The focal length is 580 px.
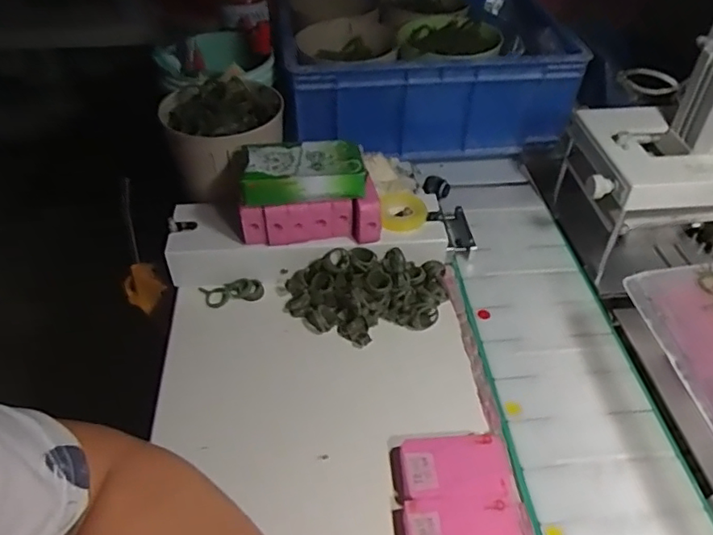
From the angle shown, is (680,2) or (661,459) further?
(680,2)

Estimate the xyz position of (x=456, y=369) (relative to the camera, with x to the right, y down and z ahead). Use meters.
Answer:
(0.082, 0.084, 0.476)

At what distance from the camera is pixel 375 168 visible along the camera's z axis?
0.57 m

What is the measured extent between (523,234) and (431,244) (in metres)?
0.12

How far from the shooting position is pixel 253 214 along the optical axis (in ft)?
1.60

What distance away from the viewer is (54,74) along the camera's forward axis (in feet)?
3.53

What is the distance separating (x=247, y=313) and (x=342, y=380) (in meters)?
0.11

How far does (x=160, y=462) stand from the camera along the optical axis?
1.060 ft

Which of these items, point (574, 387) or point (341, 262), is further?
point (341, 262)

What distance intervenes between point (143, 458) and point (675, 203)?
0.45m

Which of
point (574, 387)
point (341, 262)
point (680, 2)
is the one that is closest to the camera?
point (574, 387)

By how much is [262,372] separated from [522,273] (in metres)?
0.26

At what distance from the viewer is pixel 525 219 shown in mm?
600

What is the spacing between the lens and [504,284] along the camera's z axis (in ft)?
1.77

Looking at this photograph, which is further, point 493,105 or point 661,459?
point 493,105

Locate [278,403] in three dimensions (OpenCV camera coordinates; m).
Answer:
(-0.066, 0.116, 0.494)

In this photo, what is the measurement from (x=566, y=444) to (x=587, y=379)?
0.06 metres

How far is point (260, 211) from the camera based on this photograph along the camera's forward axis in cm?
48.5

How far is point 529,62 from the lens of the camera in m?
0.61

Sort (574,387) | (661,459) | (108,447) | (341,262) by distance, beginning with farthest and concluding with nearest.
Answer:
(341,262), (574,387), (661,459), (108,447)

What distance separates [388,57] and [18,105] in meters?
0.96

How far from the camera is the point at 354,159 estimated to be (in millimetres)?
484

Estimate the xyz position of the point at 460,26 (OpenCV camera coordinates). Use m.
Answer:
(0.123, -0.283, 0.682)
